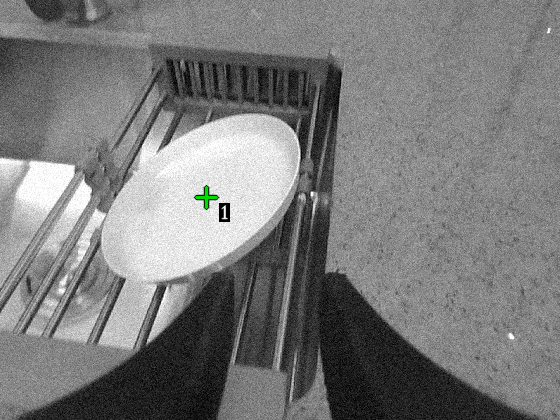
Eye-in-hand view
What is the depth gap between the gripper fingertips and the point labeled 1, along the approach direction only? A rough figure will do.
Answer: 25 cm
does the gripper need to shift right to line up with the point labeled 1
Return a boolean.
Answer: false
